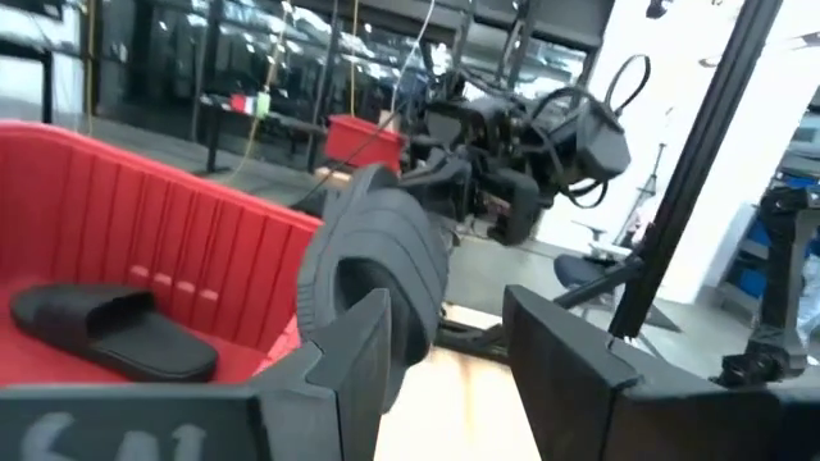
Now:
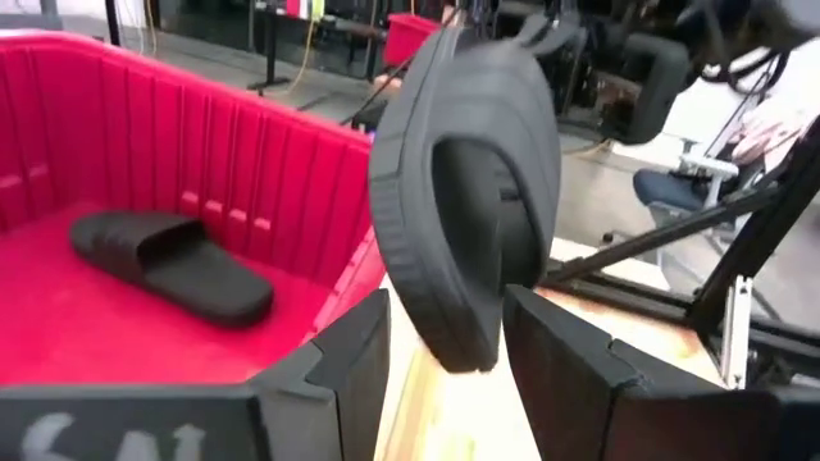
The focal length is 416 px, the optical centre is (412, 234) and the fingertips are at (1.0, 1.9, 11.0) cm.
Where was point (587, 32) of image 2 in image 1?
[472, 165]
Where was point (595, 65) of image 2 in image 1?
[480, 187]
